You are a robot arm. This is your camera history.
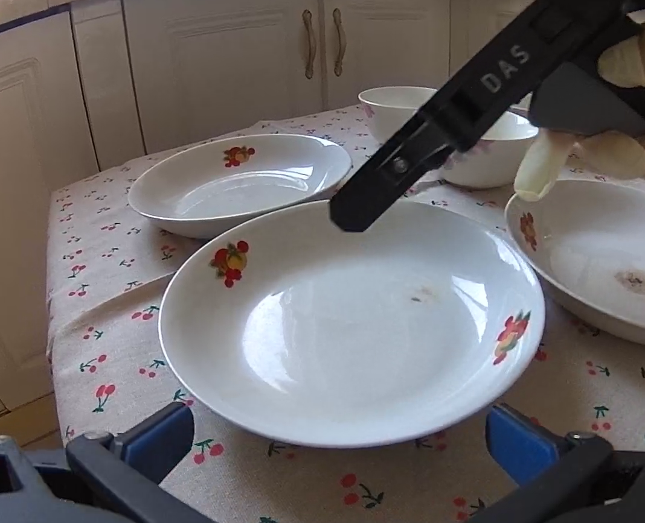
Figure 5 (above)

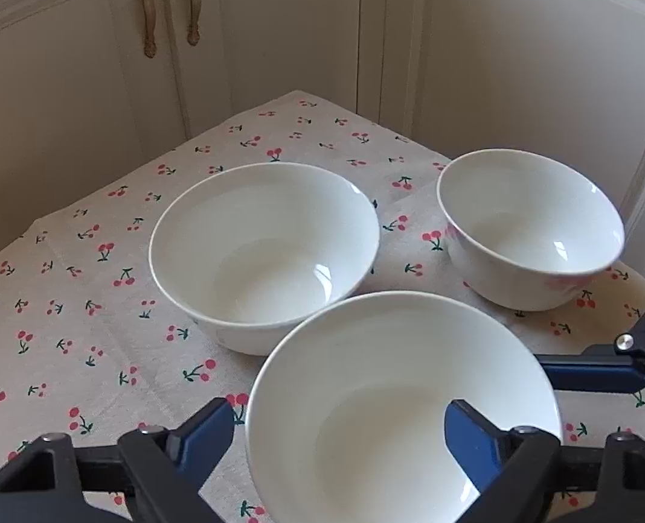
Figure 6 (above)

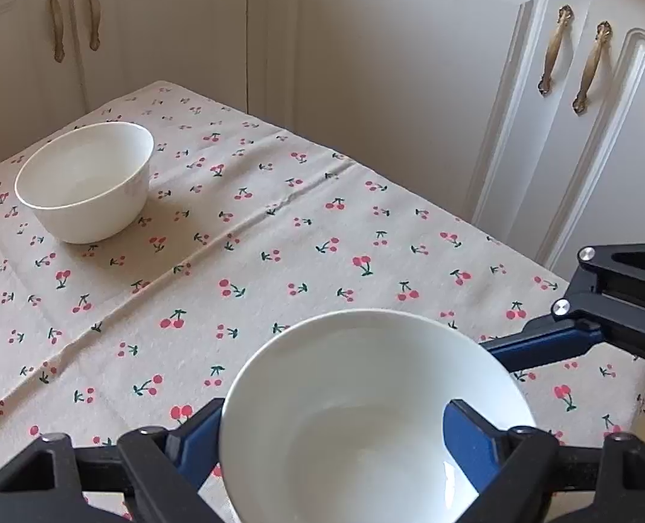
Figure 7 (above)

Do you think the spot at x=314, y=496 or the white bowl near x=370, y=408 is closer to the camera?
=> The spot at x=314, y=496, by the look of it.
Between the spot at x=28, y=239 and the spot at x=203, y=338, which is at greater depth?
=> That's the spot at x=28, y=239.
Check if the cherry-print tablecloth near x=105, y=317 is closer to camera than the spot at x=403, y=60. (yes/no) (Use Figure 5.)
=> Yes.
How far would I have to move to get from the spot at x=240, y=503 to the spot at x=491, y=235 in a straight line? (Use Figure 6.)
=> Straight line: 21.3cm.
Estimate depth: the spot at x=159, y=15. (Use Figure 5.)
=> Around 63.3cm.
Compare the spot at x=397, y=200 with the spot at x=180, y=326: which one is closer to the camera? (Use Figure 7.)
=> I'd say the spot at x=180, y=326.
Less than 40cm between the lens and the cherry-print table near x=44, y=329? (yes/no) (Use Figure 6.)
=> Yes.
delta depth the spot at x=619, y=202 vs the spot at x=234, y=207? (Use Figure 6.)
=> 32.7cm more distance.
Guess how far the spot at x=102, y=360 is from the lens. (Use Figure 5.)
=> The camera is 21.8cm from the spot at x=102, y=360.
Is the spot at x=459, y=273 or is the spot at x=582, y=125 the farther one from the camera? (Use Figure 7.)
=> Looks like the spot at x=582, y=125.
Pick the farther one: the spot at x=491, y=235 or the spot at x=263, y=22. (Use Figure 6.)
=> The spot at x=263, y=22, by depth.
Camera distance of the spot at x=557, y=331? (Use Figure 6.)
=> The depth is 22.5cm.
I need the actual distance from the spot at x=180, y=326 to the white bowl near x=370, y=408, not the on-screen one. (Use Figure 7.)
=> Straight line: 13.6cm.
